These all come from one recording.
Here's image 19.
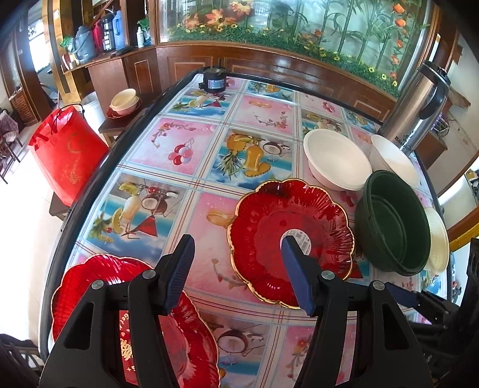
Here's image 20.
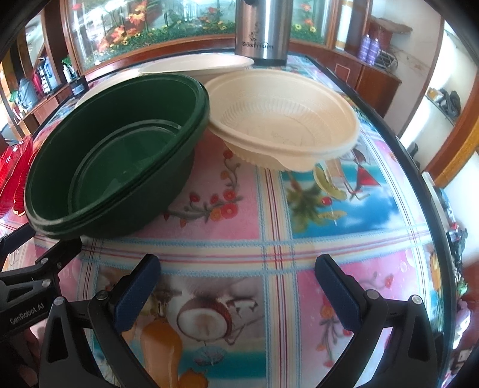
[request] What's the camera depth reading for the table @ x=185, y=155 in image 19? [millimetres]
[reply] ~281 mm
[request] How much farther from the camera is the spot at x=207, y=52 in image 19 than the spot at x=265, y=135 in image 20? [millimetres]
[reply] 710 mm
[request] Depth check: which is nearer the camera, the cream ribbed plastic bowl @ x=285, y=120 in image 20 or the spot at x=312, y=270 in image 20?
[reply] the spot at x=312, y=270 in image 20
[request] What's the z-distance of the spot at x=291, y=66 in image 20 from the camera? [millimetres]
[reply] ~325 mm
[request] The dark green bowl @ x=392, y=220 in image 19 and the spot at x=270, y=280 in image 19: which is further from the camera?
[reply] the dark green bowl @ x=392, y=220 in image 19
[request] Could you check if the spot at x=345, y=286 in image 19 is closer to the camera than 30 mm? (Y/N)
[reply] N
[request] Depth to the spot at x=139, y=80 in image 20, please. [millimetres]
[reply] ~136 mm
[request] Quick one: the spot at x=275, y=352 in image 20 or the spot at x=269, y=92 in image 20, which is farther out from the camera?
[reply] the spot at x=269, y=92 in image 20
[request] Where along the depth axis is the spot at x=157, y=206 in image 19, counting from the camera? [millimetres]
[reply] ~230 mm
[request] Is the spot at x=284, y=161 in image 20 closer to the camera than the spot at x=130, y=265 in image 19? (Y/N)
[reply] Y
